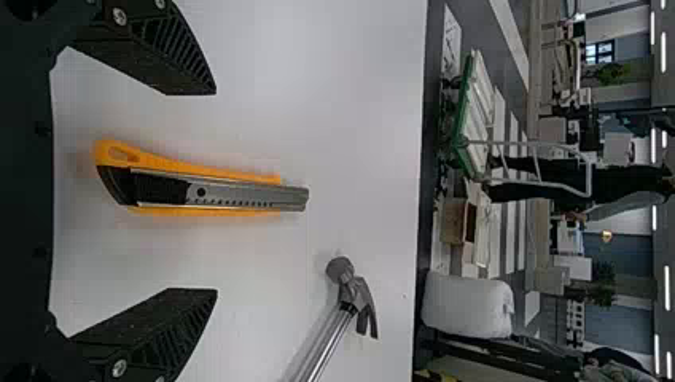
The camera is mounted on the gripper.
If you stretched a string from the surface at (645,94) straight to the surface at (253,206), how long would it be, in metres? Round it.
13.2 m
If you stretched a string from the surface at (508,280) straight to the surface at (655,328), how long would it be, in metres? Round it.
8.8 m
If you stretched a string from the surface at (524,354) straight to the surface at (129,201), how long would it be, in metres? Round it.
2.7 m
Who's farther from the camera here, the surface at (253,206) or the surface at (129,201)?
The surface at (253,206)
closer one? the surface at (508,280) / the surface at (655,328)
The surface at (508,280)
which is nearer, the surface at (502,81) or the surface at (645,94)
The surface at (502,81)
